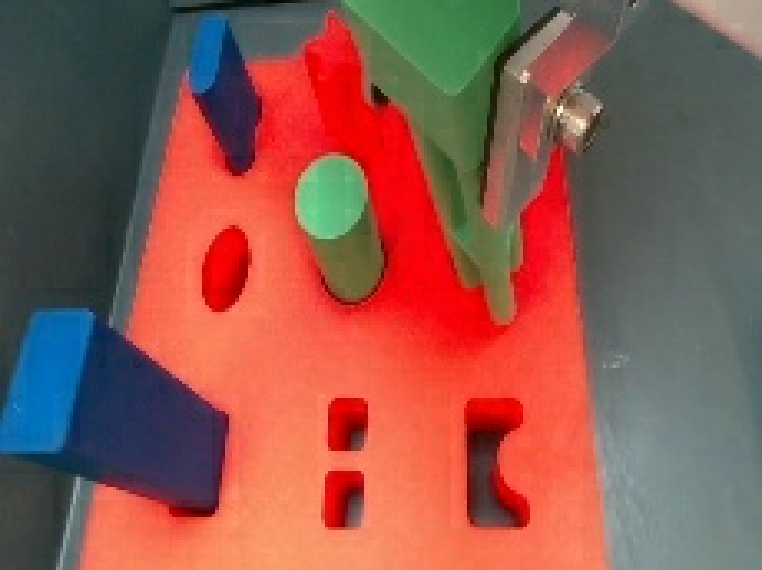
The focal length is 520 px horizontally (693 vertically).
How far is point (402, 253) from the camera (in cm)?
27.1
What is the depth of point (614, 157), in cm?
33.8
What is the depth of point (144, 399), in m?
0.184
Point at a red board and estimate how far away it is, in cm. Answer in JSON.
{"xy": [422, 359], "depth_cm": 24.9}
